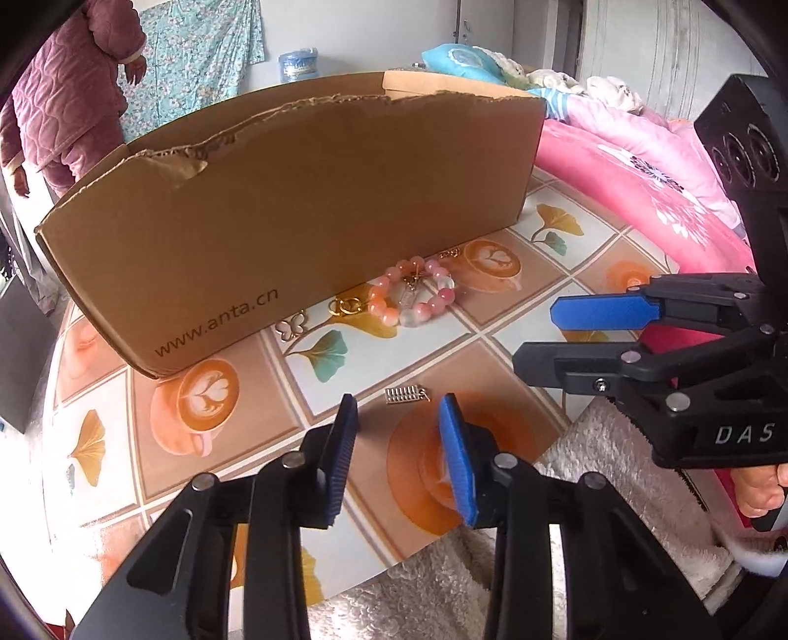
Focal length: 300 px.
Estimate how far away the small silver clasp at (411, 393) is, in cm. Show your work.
Physical size ≈ 2.0 cm
Endpoints: (385, 396), (427, 392)
Size in the image = √((427 − 385)² + (396 − 392)²) = 42 px
Depth = focal length × physical size ÷ size in the image = 300 × 2.0 ÷ 42 = 14.3 cm
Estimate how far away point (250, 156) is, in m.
0.094
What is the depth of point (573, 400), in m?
0.136
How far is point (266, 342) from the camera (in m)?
0.159
